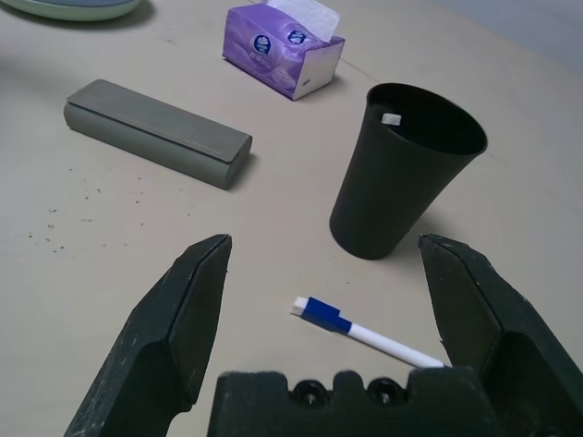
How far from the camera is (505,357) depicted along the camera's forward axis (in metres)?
0.08

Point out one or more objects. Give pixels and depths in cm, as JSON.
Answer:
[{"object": "blue-capped marker", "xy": [365, 333], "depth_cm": 23.4}, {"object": "cup", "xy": [403, 171], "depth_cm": 21.9}]

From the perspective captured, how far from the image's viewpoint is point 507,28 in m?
1.27

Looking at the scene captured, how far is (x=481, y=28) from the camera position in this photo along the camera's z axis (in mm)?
929

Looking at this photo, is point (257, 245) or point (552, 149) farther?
point (552, 149)

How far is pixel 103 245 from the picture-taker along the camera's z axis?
239mm

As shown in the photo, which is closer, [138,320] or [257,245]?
[138,320]

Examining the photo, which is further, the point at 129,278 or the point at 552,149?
the point at 552,149

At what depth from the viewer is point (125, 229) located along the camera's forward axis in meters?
0.25

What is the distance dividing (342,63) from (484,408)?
55.5 centimetres

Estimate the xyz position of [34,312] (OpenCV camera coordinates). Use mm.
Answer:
(-143, 52, 199)

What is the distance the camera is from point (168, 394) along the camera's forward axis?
0.08 metres

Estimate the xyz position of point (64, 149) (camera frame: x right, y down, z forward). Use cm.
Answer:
(-18.4, -5.6, 29.0)

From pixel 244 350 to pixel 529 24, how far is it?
1.51 m

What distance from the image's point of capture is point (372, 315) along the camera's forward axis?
0.836 feet

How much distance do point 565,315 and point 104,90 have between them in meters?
0.43

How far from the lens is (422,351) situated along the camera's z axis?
245 mm

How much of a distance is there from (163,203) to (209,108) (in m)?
0.15
